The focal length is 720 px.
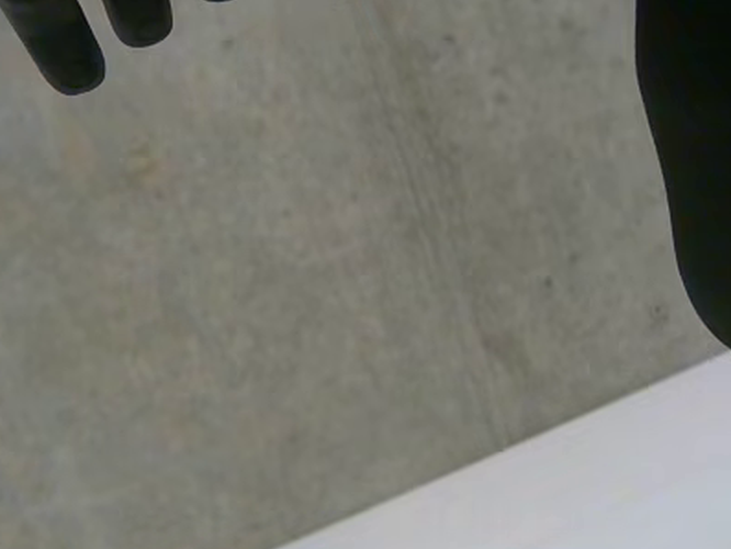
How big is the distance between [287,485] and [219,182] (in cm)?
31.2

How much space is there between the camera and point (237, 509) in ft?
2.39

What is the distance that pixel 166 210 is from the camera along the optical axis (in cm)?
67.8

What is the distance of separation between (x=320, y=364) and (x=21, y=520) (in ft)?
1.05

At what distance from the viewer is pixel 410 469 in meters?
0.76

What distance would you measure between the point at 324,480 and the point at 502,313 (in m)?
0.25

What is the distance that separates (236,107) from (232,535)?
42.5cm

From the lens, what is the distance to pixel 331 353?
72.9 centimetres

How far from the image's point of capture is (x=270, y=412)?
72.3 centimetres

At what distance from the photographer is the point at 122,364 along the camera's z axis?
2.256 ft

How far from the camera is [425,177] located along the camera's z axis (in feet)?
2.38

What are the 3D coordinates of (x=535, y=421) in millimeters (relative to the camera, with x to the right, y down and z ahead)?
(182, 158, 782)

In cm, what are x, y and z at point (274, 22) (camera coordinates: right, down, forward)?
(-8.7, -24.0, 67.8)

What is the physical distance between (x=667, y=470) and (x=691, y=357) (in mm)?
213

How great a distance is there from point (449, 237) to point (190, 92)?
0.957 ft

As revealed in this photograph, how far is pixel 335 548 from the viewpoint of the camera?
0.70m

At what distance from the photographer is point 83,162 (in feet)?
2.16

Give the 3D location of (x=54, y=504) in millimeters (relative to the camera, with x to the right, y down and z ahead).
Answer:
(-298, 220, 690)
